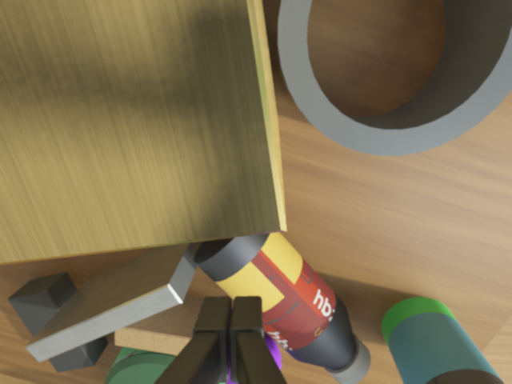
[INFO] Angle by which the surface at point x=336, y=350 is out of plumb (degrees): 59
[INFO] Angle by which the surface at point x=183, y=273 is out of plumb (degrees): 0
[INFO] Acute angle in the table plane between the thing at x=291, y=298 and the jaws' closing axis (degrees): 50
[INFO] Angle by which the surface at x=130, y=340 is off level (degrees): 0
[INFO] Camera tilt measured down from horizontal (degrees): 69
